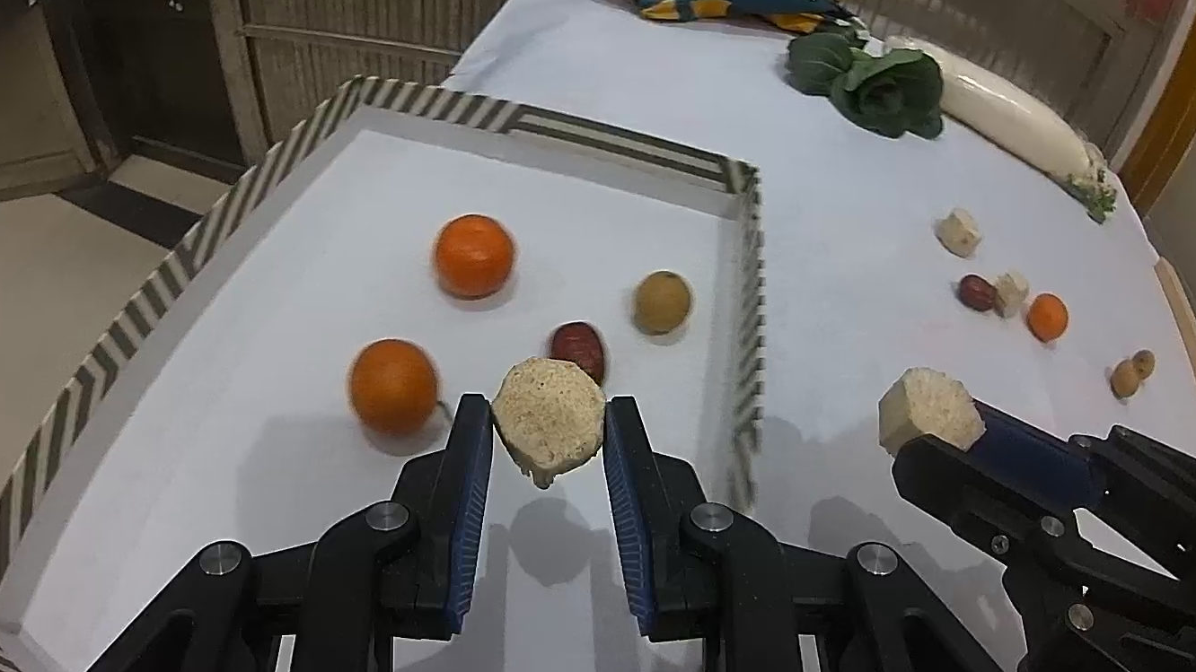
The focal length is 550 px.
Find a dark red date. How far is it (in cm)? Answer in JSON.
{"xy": [577, 344], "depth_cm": 20.1}
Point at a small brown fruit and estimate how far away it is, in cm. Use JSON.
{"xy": [663, 303], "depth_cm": 21.7}
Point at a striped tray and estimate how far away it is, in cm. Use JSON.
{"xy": [524, 117], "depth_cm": 28.0}
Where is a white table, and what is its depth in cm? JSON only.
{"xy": [865, 199], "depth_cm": 32.2}
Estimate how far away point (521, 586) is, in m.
0.157
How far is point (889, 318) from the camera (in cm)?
25.3
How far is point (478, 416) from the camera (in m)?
0.111
